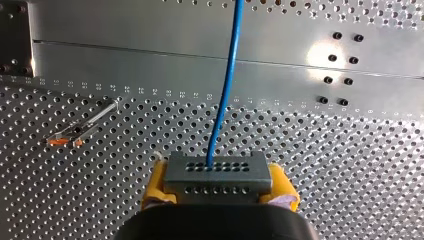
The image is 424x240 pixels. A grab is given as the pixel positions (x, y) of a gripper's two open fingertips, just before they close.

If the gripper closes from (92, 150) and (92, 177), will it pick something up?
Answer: No

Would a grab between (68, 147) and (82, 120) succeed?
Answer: Yes

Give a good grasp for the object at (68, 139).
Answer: [[66, 156], [83, 109]]

